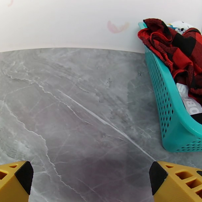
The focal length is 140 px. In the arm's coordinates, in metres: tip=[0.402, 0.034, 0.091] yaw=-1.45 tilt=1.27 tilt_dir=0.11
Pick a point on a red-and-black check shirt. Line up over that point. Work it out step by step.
Red-and-black check shirt: at (190, 49)
Spot straight below the gripper: (91, 189)
Gap right in the image: about 0.158 m
Gap up in the image: about 0.148 m
Image right, in the arm's axes = (cos(yaw), sin(yaw)) = (cos(-1.45), sin(-1.45)) = (0.121, -0.993)
Image up, in the arm's axes = (-sin(yaw), cos(yaw)) = (0.993, 0.121)
Move = gap right * image right + gap up * image up = 0.158 * (0.121, -0.993) + 0.148 * (0.993, 0.121) = (0.166, -0.139) m
Goal = tip + move = (0.402, 0.034) + (0.166, -0.139) = (0.568, -0.105) m
Length of the move = sqrt(0.166^2 + (-0.139)^2) = 0.217 m
Lined up to begin with (within 0.02 m)? 0.217 >= 0.02, so no
